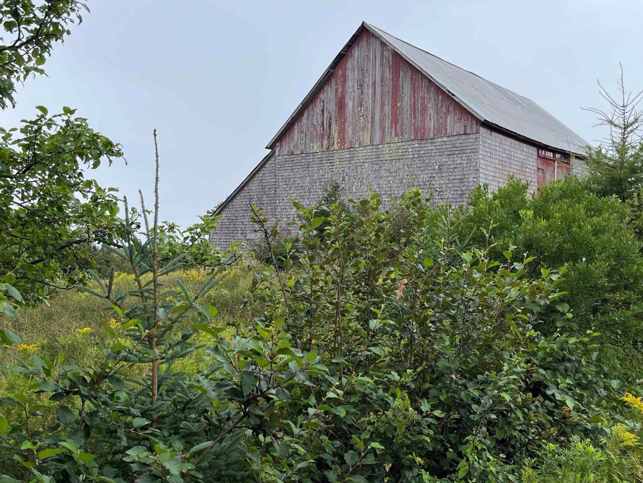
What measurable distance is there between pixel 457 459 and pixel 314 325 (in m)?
1.18

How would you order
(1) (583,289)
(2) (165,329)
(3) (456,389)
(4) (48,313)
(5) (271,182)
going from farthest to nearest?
(5) (271,182)
(4) (48,313)
(1) (583,289)
(3) (456,389)
(2) (165,329)

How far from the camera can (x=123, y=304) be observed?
2.42 meters

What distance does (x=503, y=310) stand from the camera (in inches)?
154

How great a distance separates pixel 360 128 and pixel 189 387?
1715cm

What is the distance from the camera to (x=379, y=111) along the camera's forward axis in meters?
18.7

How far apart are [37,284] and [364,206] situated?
2727mm

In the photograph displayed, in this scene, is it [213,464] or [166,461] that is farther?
[213,464]

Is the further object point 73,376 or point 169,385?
point 169,385

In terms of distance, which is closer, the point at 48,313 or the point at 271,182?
the point at 48,313

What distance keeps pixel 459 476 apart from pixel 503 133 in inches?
657

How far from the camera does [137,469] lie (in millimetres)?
2048

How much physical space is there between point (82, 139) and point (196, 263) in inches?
72.0

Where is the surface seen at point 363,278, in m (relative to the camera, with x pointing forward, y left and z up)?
(3.68, -0.27, -0.23)

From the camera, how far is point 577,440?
3.72m

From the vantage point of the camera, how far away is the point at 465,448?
3142 mm

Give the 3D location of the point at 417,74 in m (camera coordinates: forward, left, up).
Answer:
(18.01, -3.04, 5.29)

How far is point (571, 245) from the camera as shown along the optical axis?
5.77m

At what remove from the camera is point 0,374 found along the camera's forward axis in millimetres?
5553

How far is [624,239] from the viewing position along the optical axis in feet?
19.8

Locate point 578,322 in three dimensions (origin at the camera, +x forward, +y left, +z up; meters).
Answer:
(5.58, -2.50, -0.79)

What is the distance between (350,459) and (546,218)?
4.72 meters

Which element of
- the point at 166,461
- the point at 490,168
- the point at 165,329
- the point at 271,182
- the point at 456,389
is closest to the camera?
the point at 166,461
